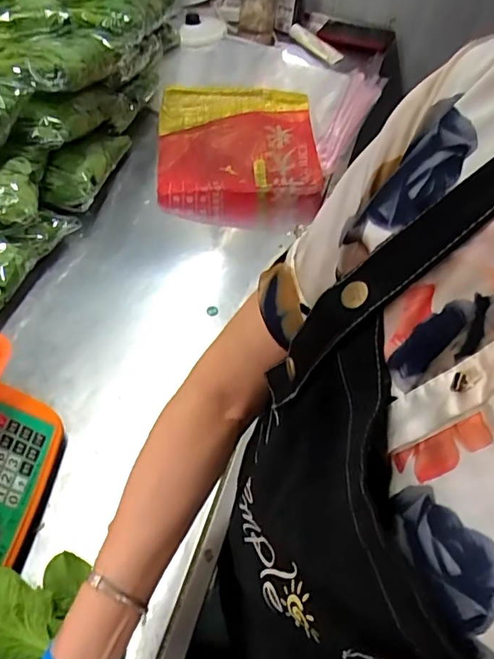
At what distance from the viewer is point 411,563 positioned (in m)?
0.225

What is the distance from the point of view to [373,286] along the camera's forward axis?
26.5cm

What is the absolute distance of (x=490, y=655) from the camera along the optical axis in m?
0.202

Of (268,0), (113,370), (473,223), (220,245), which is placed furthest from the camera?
(268,0)

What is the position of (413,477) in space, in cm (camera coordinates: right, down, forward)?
(7.8, 7.0, 24.3)

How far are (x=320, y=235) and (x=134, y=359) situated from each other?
0.438 metres

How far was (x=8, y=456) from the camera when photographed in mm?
527

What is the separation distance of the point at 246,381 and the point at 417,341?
0.152 m

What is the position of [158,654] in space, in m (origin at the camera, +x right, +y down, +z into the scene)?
(-0.084, 0.306, 0.481)

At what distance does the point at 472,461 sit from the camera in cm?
21.7

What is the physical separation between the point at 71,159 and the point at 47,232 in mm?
141

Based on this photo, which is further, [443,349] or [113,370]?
[113,370]

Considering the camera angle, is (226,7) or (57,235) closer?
(57,235)

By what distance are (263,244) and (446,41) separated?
0.732m

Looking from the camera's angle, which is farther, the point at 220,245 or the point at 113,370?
the point at 220,245

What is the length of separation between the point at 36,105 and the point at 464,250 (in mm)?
696

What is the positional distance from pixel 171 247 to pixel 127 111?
0.944ft

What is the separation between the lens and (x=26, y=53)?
2.356 feet

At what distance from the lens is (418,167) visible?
10.31 inches

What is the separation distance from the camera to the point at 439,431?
0.239 meters

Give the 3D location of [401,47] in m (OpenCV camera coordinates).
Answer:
(0.352, -0.643, 1.160)

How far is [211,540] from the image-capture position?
0.516 m

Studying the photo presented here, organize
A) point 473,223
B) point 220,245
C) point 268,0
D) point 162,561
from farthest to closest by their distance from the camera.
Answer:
point 268,0, point 220,245, point 162,561, point 473,223
